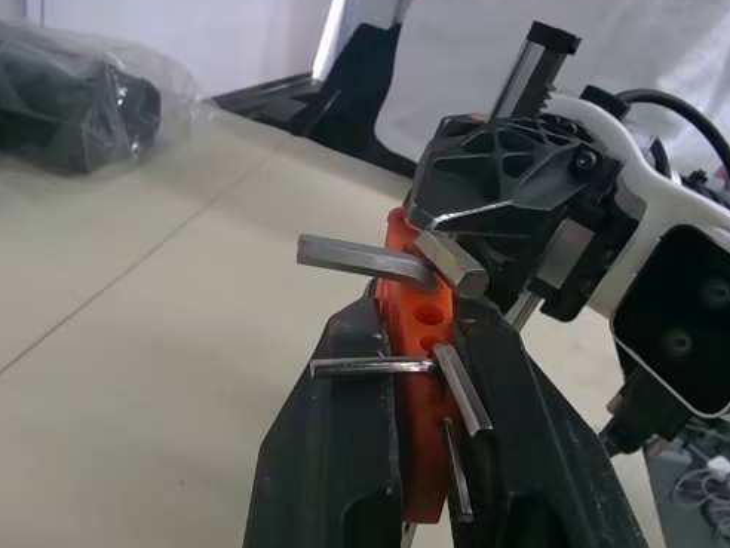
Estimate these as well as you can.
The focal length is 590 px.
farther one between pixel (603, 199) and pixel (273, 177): Pixel (273, 177)
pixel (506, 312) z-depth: 171 mm
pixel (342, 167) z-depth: 718 mm
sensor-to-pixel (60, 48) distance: 491 mm
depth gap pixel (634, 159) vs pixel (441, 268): 92 mm
